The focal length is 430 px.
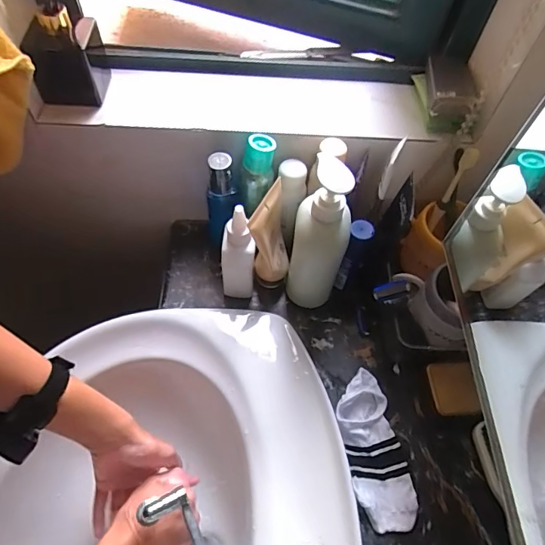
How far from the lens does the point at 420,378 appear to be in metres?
0.546

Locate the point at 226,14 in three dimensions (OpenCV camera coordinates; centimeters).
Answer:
(-6.6, -37.2, 61.8)

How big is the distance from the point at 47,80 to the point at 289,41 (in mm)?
336

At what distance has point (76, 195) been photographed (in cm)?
58.9

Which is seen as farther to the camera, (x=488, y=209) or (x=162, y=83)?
(x=162, y=83)

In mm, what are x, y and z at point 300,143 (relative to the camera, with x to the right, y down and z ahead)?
(34, -155, 512)

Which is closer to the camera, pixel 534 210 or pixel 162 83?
pixel 534 210

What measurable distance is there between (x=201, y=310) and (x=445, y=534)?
1.229 ft

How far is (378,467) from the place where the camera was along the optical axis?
48.7 centimetres

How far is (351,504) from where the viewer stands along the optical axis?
1.488 ft

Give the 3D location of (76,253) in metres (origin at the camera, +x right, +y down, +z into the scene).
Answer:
(-0.303, -0.030, 0.661)

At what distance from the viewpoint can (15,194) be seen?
1.865 ft

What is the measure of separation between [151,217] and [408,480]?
48.6 cm

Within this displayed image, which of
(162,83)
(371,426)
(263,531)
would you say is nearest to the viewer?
(263,531)

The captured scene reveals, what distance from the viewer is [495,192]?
441 mm

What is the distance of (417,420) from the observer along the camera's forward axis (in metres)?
0.522

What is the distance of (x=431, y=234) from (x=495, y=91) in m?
0.181

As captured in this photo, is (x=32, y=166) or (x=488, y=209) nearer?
(x=488, y=209)

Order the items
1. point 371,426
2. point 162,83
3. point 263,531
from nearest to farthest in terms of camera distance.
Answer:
point 263,531 < point 371,426 < point 162,83

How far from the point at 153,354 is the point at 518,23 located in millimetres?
535

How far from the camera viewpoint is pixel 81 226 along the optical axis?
62.9 cm

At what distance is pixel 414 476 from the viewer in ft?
1.595

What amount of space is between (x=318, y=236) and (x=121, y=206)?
30.4cm
